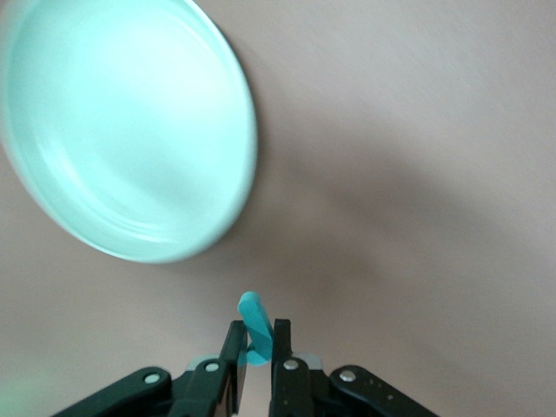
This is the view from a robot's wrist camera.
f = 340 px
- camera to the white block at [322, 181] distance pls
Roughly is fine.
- Not in view
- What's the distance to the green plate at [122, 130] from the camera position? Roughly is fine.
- 25 cm
